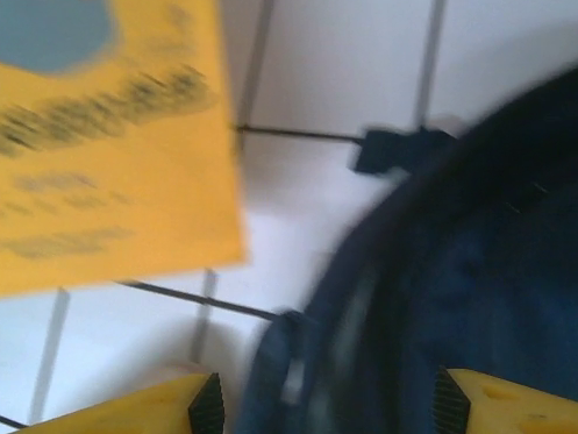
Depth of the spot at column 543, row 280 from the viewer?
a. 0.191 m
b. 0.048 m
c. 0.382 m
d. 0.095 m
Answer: a
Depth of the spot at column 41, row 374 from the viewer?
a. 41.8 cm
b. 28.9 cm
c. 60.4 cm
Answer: b
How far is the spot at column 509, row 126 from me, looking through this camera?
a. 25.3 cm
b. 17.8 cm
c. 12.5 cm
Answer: b
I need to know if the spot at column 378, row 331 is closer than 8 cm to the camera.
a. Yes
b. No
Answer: b
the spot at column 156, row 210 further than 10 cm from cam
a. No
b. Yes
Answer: b
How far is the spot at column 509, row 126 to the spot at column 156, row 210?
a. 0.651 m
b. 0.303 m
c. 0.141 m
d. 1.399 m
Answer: c
